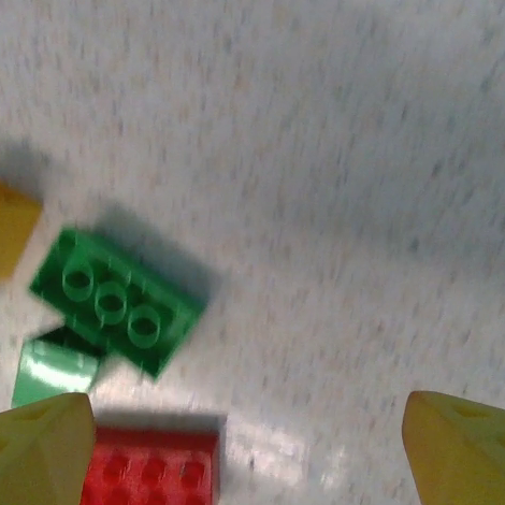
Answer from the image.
- sideways and up-down gripper shift to the red lego at pixel 143,471: Left: 4 cm, down: 8 cm.
- finger-to-green lego at pixel 118,304 gap: 9 cm.
- the red lego at pixel 143,471 range from camera: 17 cm.
